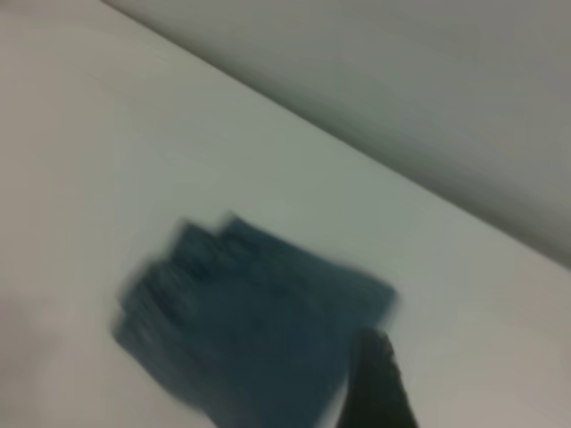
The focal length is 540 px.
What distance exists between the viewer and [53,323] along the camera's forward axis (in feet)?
2.08

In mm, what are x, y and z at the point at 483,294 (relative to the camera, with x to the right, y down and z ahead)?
(248, 93, 670)

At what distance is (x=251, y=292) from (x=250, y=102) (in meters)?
0.28

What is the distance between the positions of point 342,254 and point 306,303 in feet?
0.26

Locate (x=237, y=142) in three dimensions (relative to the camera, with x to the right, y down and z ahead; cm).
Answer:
(-5.9, -10.6, 74.7)

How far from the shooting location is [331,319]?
25.56 inches

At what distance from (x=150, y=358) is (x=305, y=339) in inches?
7.07

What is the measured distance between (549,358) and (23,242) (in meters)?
0.64

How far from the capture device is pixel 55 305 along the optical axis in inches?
25.27

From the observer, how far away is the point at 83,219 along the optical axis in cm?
68.5

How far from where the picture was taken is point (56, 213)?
0.69 meters

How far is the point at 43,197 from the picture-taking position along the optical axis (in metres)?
0.69

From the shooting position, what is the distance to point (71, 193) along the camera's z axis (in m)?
0.70

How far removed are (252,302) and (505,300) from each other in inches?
12.16

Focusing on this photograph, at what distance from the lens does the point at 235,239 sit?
0.69 meters

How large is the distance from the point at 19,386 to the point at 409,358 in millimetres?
440

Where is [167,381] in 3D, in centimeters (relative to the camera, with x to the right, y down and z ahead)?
(-12.7, 18.3, 61.3)

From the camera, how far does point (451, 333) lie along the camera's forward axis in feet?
2.13
